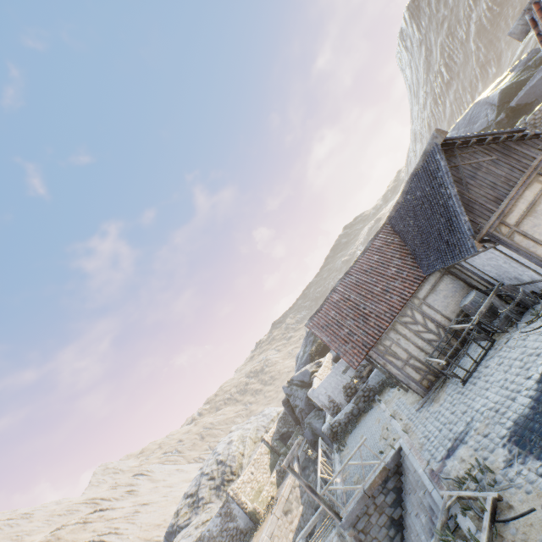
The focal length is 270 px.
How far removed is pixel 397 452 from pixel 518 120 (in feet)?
78.9

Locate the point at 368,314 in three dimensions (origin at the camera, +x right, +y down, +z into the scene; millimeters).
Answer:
(4782, 2132, 13250)

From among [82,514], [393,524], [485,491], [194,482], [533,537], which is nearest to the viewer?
[533,537]

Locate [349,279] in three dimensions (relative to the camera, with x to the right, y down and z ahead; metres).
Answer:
(4.48, 0.51, 15.50)

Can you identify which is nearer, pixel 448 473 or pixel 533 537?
pixel 533 537

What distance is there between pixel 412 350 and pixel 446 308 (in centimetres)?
239

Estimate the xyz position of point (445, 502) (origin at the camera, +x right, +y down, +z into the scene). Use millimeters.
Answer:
(4408, 5866, 6863)

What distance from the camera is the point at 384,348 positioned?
1224 cm

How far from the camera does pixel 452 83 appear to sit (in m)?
78.0

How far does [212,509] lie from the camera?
25.8 metres

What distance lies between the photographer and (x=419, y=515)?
341 inches

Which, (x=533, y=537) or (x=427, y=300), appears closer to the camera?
(x=533, y=537)

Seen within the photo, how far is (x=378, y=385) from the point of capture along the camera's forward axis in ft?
56.3

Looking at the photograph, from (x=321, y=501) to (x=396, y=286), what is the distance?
978 centimetres

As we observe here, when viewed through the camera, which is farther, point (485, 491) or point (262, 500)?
point (262, 500)

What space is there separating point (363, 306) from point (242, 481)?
65.0 ft

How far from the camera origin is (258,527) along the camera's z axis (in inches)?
800

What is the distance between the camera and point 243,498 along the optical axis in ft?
71.4

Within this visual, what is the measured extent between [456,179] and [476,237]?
2077mm

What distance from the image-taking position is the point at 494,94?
70.2ft

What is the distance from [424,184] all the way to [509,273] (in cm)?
433

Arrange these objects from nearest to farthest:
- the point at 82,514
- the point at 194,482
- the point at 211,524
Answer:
the point at 211,524 < the point at 194,482 < the point at 82,514

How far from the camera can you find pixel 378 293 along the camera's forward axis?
1358 cm
